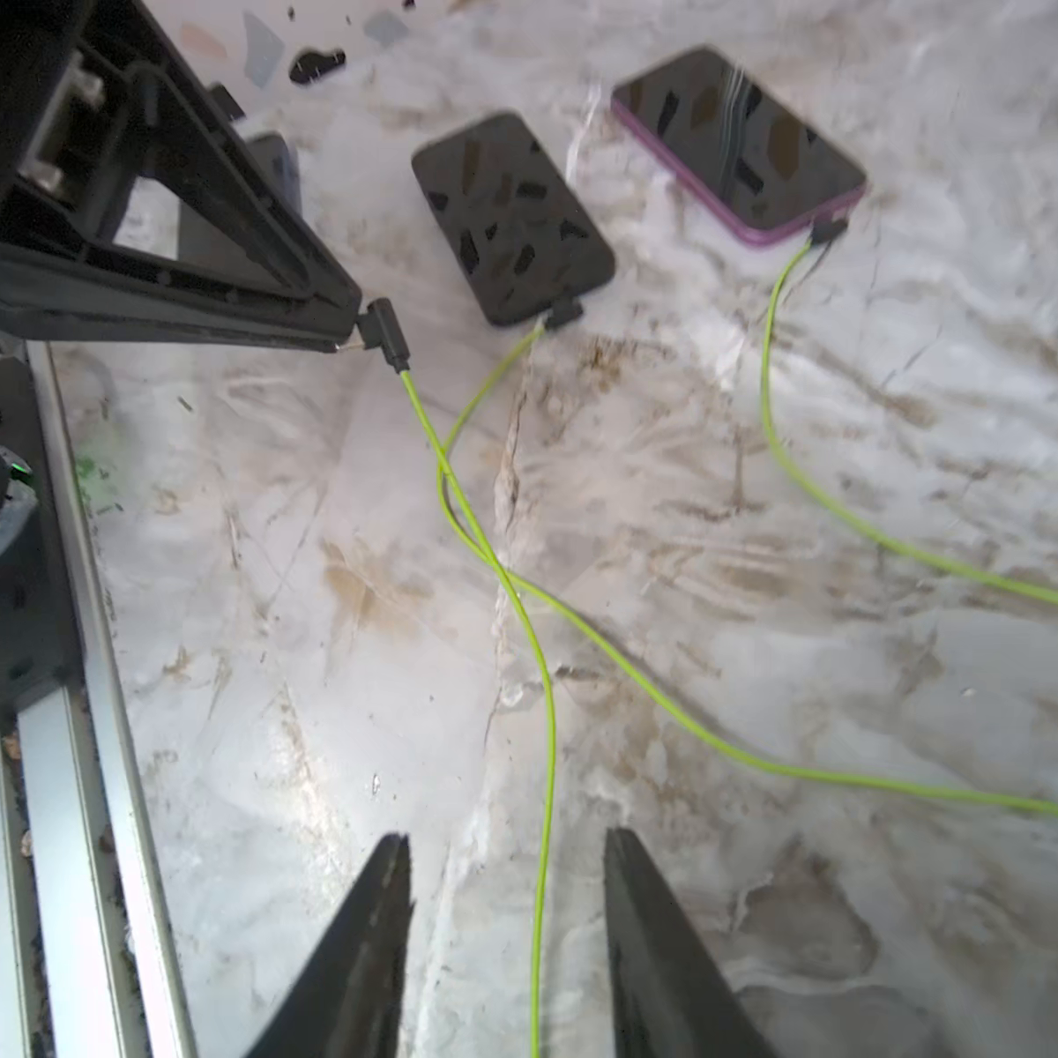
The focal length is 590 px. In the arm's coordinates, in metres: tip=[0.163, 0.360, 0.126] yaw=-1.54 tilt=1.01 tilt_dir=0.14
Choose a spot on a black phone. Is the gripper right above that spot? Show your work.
Black phone: pixel (530, 248)
Spot straight below the gripper: (567, 883)
Offset right in the image: about -0.008 m
Offset up in the image: about 0.268 m
Image right, in the arm's axes = (cos(yaw), sin(yaw)) = (cos(-1.54), sin(-1.54)) = (0.031, -1.000)
Image up, in the arm's axes = (-sin(yaw), cos(yaw)) = (1.000, 0.031)
Move = offset right * image right + offset up * image up = -0.008 * (0.031, -1.000) + 0.268 * (1.000, 0.031) = (0.268, 0.016) m
New position = tip + move = (0.163, 0.360) + (0.268, 0.016) = (0.431, 0.376) m
Length of the move = sqrt(0.268^2 + 0.016^2) = 0.268 m
Lined up (within 0.02 m)? 0.268 >= 0.02, so no
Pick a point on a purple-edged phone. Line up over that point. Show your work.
Purple-edged phone: pixel (764, 170)
Spot straight below the gripper: (567, 883)
Offset right in the image: about 0.115 m
Offset up in the image: about 0.300 m
Image right, in the arm's axes = (cos(yaw), sin(yaw)) = (cos(-1.54), sin(-1.54)) = (0.031, -1.000)
Image up, in the arm's axes = (-sin(yaw), cos(yaw)) = (1.000, 0.031)
Move = offset right * image right + offset up * image up = 0.115 * (0.031, -1.000) + 0.300 * (1.000, 0.031) = (0.304, -0.106) m
New position = tip + move = (0.163, 0.360) + (0.304, -0.106) = (0.467, 0.254) m
Length of the move = sqrt(0.304^2 + (-0.106)^2) = 0.322 m
Lined up before the move (within 0.02 m)? 0.322 >= 0.02, so no
